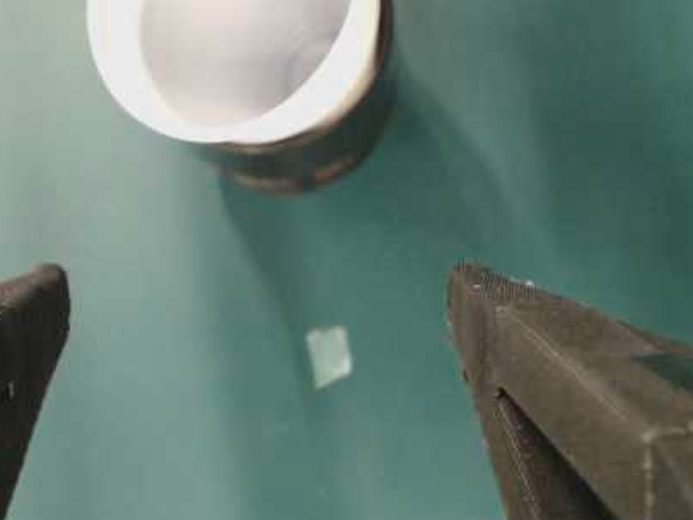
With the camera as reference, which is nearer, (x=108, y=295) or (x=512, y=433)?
(x=512, y=433)

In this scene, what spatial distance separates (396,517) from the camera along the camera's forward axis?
12.70 inches

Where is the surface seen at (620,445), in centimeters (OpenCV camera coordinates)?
(1.9, 1.3, 7.4)

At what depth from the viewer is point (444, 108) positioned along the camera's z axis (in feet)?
1.141

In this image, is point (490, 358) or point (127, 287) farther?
point (127, 287)

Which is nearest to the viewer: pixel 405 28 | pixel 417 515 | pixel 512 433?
pixel 512 433

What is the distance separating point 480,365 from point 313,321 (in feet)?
0.737

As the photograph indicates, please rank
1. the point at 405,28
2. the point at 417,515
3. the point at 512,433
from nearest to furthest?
the point at 512,433, the point at 417,515, the point at 405,28

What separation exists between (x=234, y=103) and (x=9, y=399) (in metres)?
0.223

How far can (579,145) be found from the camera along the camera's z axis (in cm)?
34.2

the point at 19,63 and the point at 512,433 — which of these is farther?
the point at 19,63

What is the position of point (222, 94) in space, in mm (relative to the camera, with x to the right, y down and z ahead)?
(-37, -49, 318)

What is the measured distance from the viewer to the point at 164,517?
328 millimetres

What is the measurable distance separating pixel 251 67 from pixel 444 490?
0.142 m

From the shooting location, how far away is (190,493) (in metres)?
0.329

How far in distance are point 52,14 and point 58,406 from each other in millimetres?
135

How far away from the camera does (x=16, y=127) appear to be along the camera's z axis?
1.178 feet

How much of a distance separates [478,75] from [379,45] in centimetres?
6.6

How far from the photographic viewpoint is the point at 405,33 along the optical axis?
35.4 cm

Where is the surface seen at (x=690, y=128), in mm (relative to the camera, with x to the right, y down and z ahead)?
(107, -41, 340)

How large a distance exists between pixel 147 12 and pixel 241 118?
43 millimetres

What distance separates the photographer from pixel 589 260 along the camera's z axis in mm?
334

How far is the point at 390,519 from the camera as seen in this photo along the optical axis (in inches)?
12.70
